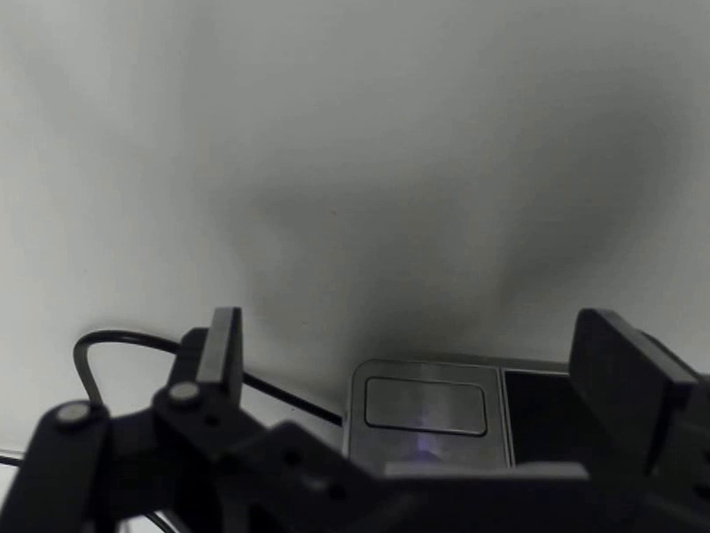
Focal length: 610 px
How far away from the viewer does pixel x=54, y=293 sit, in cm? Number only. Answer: 31.9
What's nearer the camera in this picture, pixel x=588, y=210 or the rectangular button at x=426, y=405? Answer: pixel x=588, y=210
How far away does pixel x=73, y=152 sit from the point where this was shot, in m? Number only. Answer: 0.233
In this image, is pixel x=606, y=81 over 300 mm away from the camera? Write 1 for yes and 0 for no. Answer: 0
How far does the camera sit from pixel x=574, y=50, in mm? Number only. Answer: 192
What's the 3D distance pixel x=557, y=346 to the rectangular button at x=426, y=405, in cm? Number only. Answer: 7.8
